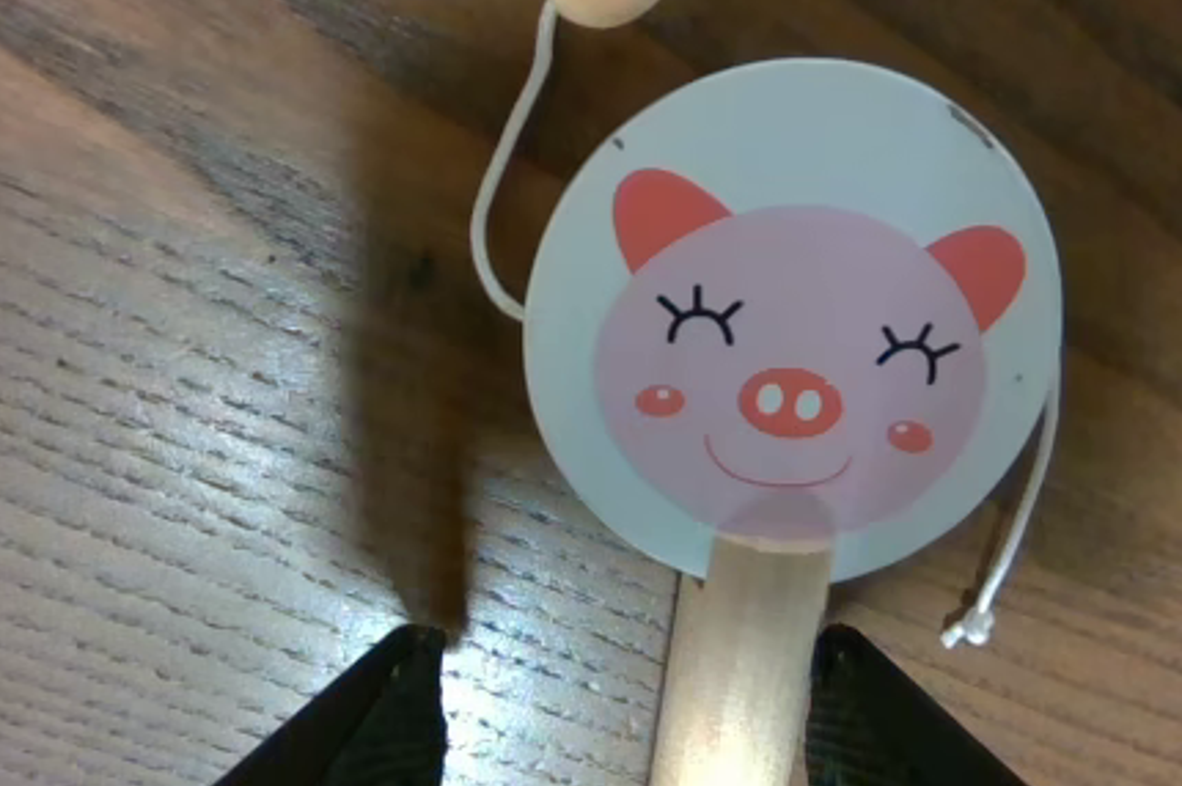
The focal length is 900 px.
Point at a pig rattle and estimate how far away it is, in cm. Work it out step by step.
Pixel: (790, 314)
Edge pixels: (532, 401), (1053, 253)
Size in the image = sqrt((1053 - 532)^2 + (401 - 253)^2) = 542 px
Actual size ≈ 5.0 cm
Depth = focal length * actual size / size in the image = 900 * 5.0 / 542 = 8.3 cm
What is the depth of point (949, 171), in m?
0.077
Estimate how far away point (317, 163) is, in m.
0.084
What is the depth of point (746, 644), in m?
0.090
